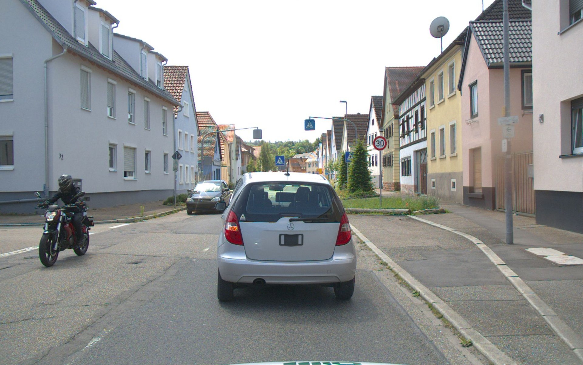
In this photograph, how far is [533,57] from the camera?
1322cm

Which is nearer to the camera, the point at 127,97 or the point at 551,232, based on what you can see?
the point at 551,232

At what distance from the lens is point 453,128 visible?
2495 cm

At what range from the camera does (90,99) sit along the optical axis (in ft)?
74.5

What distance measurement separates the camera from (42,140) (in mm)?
19583

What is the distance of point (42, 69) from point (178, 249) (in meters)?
13.1

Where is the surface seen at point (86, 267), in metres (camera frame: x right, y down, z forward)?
(-3.62, 1.44, 8.45)

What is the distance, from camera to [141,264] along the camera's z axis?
8601 mm

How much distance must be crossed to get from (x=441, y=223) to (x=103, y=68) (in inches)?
682

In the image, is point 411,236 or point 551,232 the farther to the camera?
point 411,236

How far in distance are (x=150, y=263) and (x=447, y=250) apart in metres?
5.80

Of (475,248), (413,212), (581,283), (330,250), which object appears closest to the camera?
(330,250)

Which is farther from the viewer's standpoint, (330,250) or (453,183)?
(453,183)

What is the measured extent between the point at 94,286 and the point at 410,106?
102 feet

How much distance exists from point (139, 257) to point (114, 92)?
1802 centimetres

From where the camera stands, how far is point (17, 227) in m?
15.7

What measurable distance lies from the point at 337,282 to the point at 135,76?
25.4 m

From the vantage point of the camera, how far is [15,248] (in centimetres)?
1092

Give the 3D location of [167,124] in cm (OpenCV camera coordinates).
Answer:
(-894, -364, 3396)

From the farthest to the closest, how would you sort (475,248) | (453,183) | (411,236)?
(453,183) → (411,236) → (475,248)

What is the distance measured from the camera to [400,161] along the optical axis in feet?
132

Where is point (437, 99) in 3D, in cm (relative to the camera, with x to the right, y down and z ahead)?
(792, -430, 2756)

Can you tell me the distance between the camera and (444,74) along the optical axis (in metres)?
25.8
